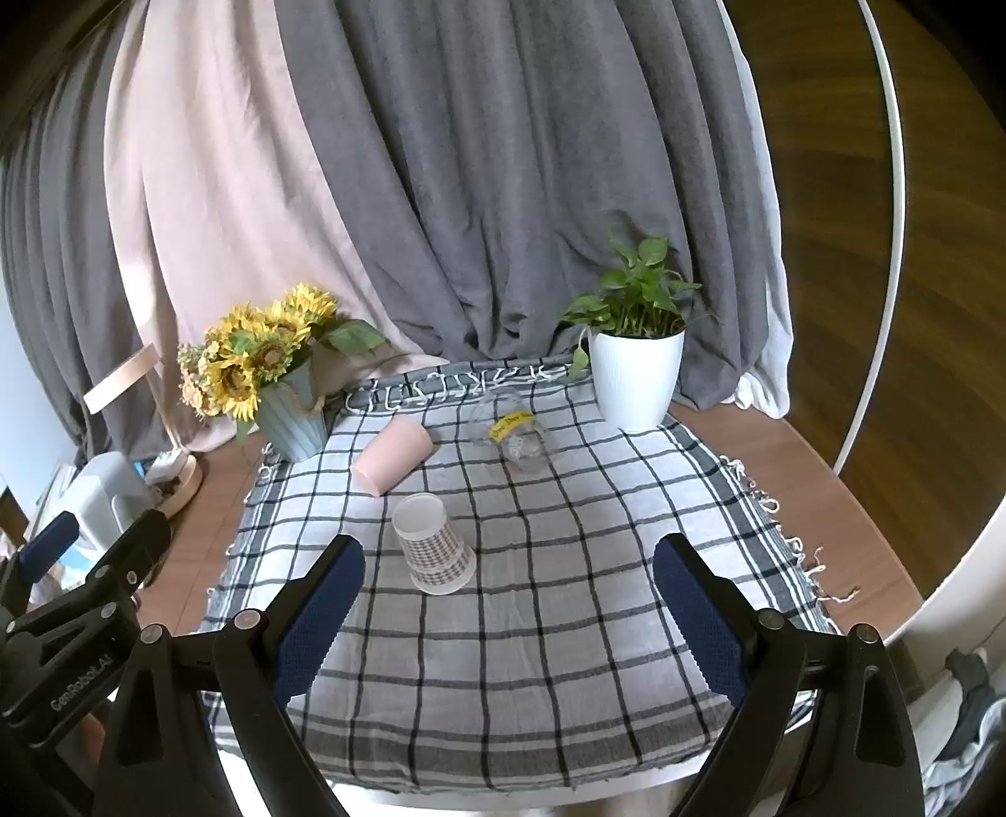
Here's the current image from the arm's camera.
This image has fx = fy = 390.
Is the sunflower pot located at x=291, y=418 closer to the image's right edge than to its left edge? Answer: no
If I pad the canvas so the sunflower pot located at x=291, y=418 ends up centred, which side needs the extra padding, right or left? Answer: left
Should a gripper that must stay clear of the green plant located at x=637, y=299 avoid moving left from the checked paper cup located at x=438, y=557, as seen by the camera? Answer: no
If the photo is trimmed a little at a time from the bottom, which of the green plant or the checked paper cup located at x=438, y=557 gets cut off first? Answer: the checked paper cup
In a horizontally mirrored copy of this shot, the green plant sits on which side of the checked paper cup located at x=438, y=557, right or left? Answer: left
